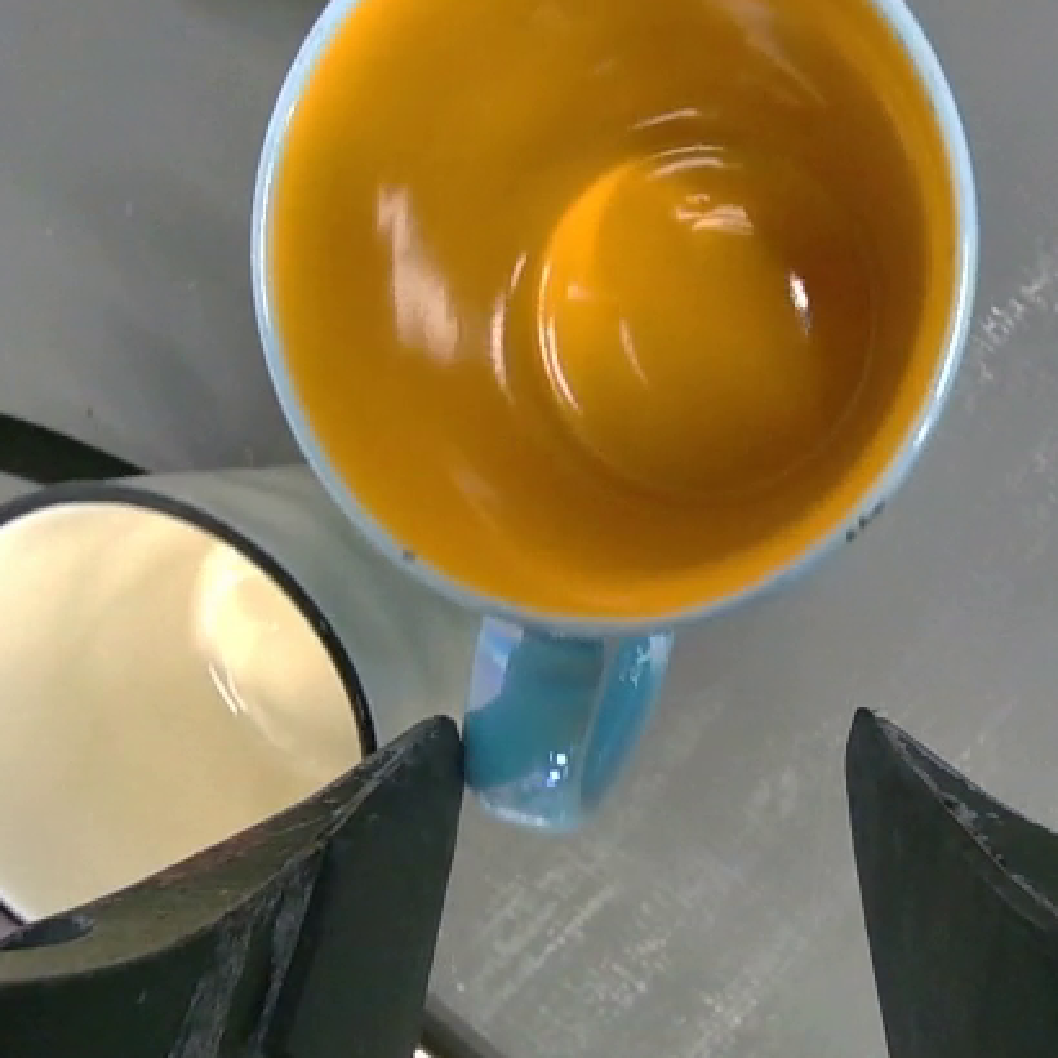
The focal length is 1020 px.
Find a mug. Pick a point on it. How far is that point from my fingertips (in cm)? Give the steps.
Where the fingertips would meet: pixel (655, 742), depth ≈ 14.9 cm
Mug: pixel (615, 254), depth ≈ 19.6 cm
Ahead = object depth − fingertip depth = 19.6 − 14.9 = 4.7 cm
Right of the fingertips ≈ -0.9 cm
Down from the fingertips ≈ -8.8 cm
Total distance = √(ahead² + right² + down²) = √(4.7² + (-0.9)² + (-8.8)²) = 10.0 cm
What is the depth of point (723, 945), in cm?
25.6
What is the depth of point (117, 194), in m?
0.24
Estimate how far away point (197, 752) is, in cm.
23.0
